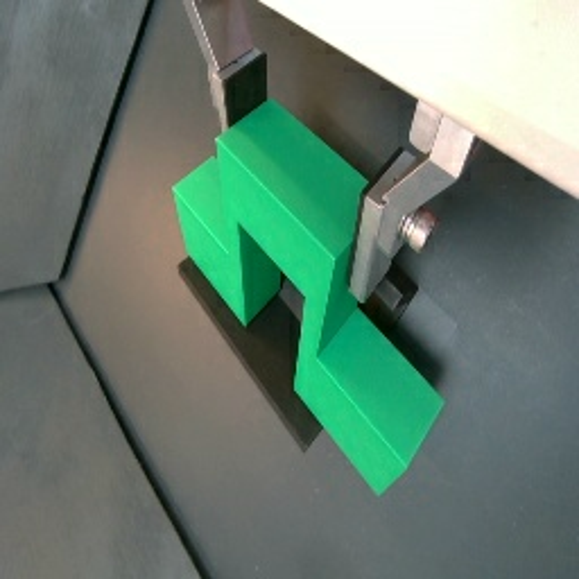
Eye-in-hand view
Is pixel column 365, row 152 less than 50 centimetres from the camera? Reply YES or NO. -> YES
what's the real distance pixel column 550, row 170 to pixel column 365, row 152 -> 15.1 centimetres
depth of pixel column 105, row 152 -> 32.2 centimetres
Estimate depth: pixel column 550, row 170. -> 6.3 centimetres
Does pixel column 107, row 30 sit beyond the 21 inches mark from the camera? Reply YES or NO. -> NO
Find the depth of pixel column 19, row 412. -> 31.5 centimetres
